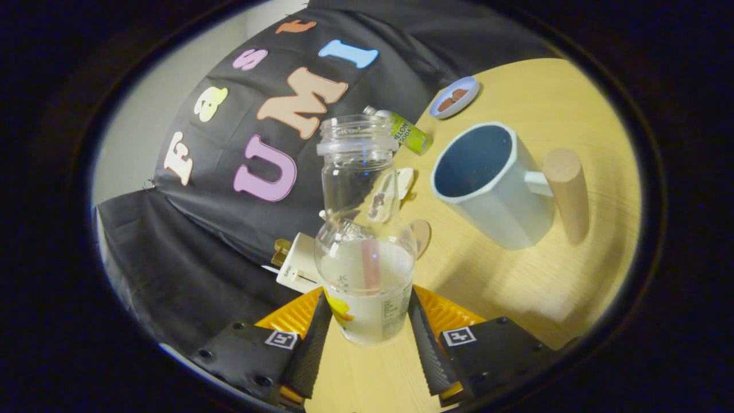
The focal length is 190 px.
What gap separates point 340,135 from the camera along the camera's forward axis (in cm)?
8.1

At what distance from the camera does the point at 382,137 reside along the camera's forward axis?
8.4 cm

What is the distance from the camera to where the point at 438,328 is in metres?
0.082

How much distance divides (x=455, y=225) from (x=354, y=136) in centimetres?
23.2

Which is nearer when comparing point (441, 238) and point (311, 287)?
point (441, 238)

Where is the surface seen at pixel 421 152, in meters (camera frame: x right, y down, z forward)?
(0.119, -0.172, 0.425)

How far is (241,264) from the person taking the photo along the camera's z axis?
0.671m

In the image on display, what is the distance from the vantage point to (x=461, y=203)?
0.114 metres

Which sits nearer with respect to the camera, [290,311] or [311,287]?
[290,311]

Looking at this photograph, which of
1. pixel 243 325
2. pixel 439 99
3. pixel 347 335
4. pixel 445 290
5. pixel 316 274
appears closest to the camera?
pixel 243 325

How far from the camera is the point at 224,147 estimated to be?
643 mm

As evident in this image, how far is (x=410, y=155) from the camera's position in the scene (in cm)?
50.5

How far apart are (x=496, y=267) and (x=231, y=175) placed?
1.016 m

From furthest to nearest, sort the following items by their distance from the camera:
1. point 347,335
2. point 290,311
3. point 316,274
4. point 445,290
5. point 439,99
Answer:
point 439,99 > point 316,274 > point 445,290 > point 347,335 > point 290,311

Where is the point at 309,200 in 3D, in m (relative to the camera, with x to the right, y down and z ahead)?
(-0.280, -0.069, 0.801)

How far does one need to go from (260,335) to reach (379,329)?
83 millimetres

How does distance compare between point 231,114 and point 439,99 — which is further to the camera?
point 231,114

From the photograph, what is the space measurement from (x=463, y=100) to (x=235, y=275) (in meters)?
1.050

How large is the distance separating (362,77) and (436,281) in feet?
2.888

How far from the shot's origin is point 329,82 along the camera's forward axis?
1.974ft

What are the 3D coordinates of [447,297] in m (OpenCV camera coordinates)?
(0.095, 0.122, 0.202)

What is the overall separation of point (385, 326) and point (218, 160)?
1.026 metres

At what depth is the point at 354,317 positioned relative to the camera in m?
0.104
